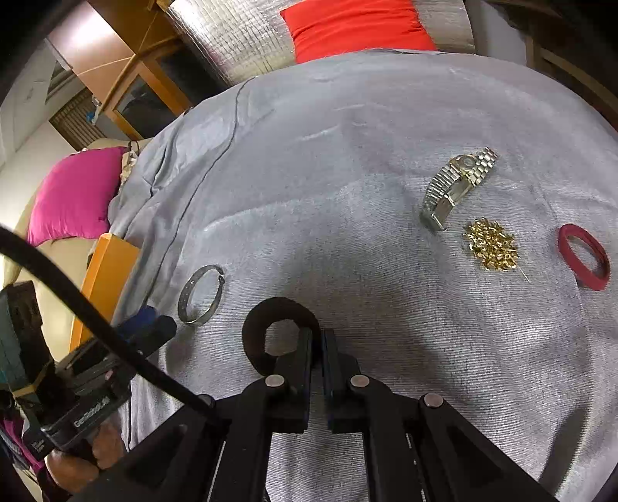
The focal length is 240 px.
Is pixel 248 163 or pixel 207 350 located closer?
pixel 207 350

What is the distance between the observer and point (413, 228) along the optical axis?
0.136m

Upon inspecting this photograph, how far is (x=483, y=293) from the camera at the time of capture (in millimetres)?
103

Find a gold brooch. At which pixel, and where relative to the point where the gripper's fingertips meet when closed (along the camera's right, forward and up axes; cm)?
[491, 245], offset (10.4, -1.9, 5.2)

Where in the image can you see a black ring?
(280, 330)

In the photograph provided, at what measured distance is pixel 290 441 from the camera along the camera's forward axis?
11.1 centimetres

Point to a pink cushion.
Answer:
(73, 193)

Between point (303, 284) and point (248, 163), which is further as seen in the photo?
point (248, 163)

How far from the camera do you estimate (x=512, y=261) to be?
0.101 metres

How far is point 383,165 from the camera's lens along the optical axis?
175 mm

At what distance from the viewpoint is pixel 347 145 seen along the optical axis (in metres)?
0.211

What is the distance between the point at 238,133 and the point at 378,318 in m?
0.452

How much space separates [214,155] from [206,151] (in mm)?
83

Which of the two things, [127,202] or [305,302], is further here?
[127,202]

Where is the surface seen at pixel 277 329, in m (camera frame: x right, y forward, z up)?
(-0.023, 0.146, -0.037)

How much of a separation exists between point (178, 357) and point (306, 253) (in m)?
0.149

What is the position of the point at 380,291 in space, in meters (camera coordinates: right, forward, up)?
(0.038, 0.130, -0.011)

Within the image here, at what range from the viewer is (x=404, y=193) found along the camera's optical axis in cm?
15.1

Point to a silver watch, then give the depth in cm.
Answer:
(456, 185), 13.7 cm

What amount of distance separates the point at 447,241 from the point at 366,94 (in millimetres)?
279

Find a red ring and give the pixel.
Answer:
[583, 257]

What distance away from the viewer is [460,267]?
0.114m
